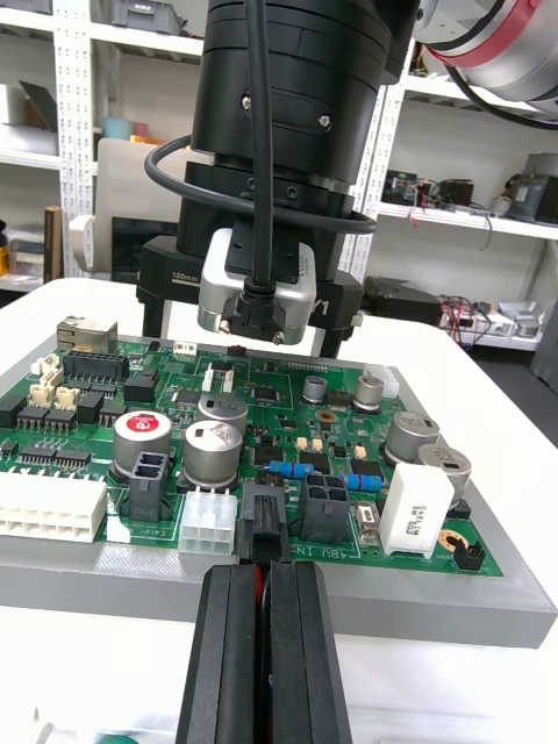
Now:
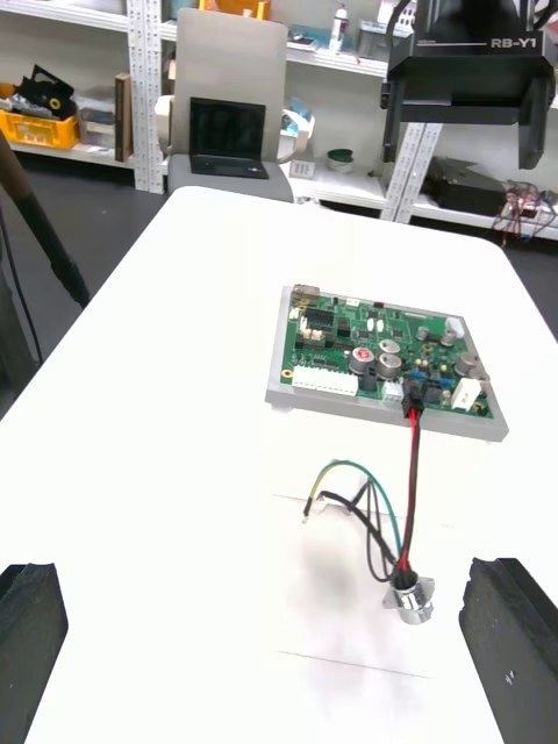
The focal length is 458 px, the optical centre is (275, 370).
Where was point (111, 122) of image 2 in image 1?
[41, 252]
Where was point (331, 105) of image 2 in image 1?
hidden
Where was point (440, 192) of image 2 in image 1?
[377, 306]
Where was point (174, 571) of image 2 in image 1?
out of view
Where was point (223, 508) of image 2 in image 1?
out of view
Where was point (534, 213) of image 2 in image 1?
[470, 322]
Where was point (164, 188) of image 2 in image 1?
hidden
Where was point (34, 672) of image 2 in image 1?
on the gripper
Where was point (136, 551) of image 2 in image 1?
out of view
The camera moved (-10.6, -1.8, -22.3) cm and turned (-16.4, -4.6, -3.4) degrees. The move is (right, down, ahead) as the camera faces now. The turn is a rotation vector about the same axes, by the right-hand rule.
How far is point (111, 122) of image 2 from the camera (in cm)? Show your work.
Match in image 1: (41, 252)
Lens distortion: small
Without the rotation = (41, 252) rotated by (16.4, 4.6, 3.4) degrees = (71, 90)
Shift in x = 71 - 111 = -40 px
Pixels from centre = 71 - 275 = -204 px
Depth = (focal length · move right - pixels from centre · move ahead) / shift = (458 · (-10.6) - (-204) · (-22.3)) / (-40) = (-4854.8 - 4549.2) / (-40) = -9404 / (-40) = 235.1 cm
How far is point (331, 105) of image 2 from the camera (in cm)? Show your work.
Match in image 1: hidden, so can't triangulate
Depth ≈ 243.8 cm
